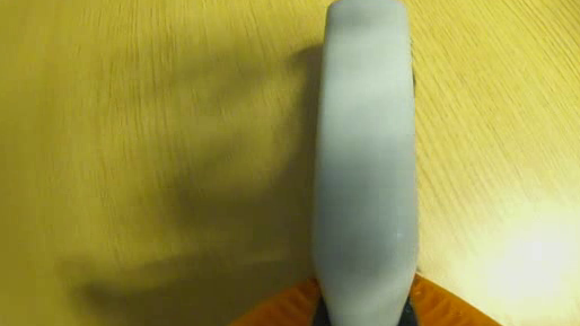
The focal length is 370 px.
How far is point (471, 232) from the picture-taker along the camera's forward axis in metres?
0.16

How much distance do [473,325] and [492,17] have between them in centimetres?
19.2

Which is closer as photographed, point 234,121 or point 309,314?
point 309,314

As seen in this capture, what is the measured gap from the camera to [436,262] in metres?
0.16

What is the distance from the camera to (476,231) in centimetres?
15.9

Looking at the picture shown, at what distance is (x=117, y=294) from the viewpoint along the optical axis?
19.2cm

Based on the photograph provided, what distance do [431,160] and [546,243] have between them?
82 millimetres

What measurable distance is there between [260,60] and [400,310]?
0.16 metres

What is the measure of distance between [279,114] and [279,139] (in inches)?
0.61

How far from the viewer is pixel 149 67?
21.4 centimetres

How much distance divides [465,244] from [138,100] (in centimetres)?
20.7

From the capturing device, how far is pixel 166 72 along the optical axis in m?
0.21

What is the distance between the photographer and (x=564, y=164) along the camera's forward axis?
0.15 metres

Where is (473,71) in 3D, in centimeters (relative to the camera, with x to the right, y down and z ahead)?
(10.0, -5.6, 17.3)

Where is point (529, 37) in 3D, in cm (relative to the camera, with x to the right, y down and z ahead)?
(14.2, -8.3, 16.8)

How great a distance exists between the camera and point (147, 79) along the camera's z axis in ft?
0.70

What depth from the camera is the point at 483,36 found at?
17.6 cm

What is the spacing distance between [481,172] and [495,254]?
4.9cm

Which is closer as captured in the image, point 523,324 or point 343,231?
point 343,231

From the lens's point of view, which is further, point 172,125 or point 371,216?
point 172,125

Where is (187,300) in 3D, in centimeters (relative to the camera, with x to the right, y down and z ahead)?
(-5.9, 8.7, 18.3)
